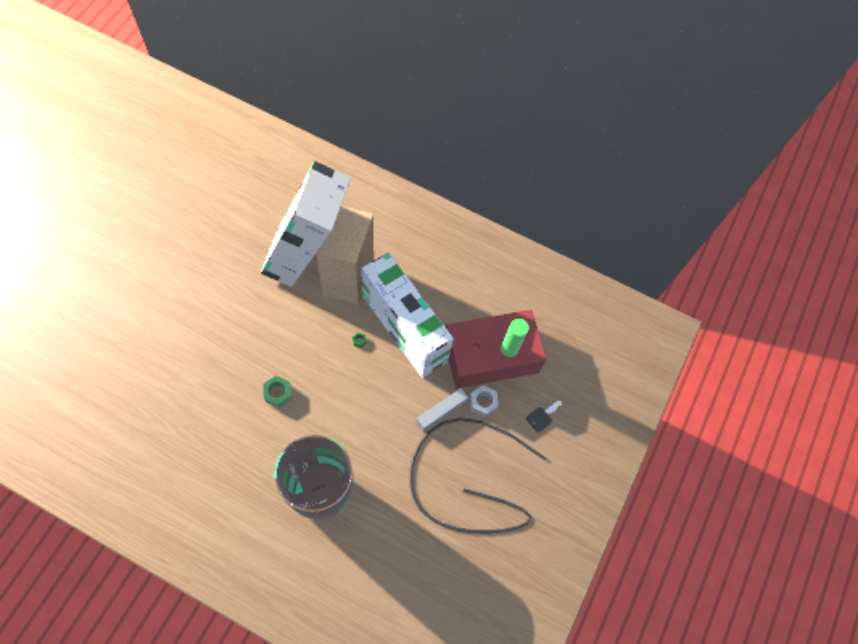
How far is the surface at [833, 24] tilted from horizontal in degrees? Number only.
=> 90
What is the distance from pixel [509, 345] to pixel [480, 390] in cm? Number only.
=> 8
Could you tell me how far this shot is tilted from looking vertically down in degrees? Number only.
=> 24
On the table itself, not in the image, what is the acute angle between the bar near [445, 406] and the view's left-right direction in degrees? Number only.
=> 36
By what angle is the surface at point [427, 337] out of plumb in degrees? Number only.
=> 89
